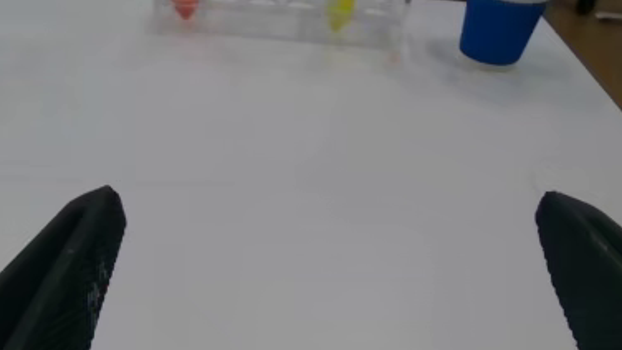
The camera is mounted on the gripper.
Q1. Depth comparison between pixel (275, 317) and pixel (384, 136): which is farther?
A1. pixel (384, 136)

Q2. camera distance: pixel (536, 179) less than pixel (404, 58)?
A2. yep

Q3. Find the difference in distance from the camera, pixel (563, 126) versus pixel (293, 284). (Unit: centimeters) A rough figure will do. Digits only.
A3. 17

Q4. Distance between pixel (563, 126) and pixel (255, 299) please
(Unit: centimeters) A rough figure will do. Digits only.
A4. 32

